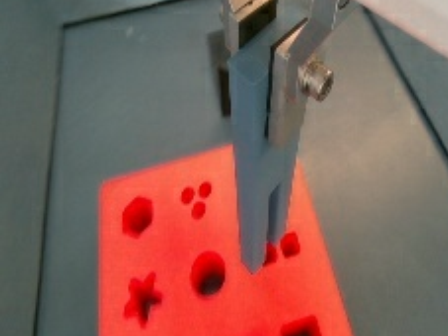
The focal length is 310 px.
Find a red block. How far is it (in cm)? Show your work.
Pixel: (178, 299)
Endpoints: (99, 285), (336, 285)
Size in the image = 336 - 99 = 237 px
Actual size ≈ 23.3 cm
Distance = focal length * actual size / size in the image = 310 * 23.3 / 237 = 30.5 cm
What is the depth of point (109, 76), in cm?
49.5
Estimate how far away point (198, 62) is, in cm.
50.3
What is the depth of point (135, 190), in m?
0.349
